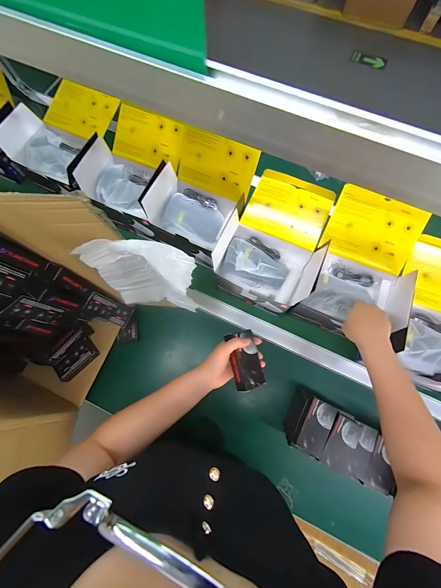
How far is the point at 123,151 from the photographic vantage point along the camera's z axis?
0.717 meters

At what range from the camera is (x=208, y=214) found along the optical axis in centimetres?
69.4

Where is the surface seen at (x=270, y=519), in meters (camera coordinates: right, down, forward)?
(0.075, 0.343, 0.386)

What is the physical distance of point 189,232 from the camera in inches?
27.55

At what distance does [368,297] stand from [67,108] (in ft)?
3.175

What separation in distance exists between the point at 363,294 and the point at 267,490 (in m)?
0.485

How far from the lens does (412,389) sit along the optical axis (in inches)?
14.68

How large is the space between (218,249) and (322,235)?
0.861 ft

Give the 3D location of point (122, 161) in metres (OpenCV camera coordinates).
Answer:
(-0.283, -0.382, 0.734)

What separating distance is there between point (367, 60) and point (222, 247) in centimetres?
223.7

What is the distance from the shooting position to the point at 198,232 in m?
0.702

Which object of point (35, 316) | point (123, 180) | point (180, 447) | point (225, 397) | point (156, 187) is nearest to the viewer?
point (180, 447)

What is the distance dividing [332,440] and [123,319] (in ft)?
1.809

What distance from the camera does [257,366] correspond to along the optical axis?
0.484 metres

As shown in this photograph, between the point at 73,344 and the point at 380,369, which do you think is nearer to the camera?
the point at 380,369

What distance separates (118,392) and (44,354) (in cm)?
20.7

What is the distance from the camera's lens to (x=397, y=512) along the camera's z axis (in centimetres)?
29.9

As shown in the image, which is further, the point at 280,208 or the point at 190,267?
the point at 280,208

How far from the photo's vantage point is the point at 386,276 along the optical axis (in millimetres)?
627

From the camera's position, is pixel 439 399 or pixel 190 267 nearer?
pixel 190 267

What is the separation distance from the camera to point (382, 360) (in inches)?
16.37

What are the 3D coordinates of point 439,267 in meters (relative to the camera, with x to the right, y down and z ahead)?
(0.515, -0.063, 0.597)

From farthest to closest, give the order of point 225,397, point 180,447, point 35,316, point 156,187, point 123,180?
point 225,397
point 123,180
point 156,187
point 35,316
point 180,447
